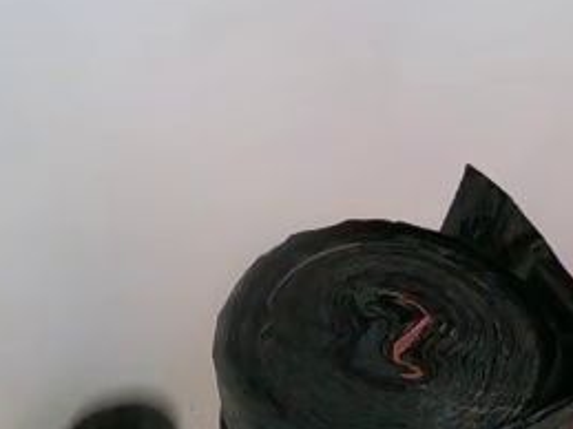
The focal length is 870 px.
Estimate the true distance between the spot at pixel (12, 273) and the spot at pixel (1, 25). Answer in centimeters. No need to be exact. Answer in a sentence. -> The straight-line distance between the spot at pixel (12, 273) and the spot at pixel (1, 25) is 7 centimeters.
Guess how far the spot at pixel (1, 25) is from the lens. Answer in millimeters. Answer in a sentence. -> Along the camera's viewing axis, the spot at pixel (1, 25) is 245 millimeters out.
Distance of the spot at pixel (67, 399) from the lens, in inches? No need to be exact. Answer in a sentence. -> In camera coordinates, the spot at pixel (67, 399) has a depth of 12 inches.
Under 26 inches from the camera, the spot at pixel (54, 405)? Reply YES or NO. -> YES.
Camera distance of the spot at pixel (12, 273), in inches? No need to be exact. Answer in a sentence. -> The spot at pixel (12, 273) lies at roughly 11 inches from the camera.
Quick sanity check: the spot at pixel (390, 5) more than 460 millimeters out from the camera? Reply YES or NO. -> NO.
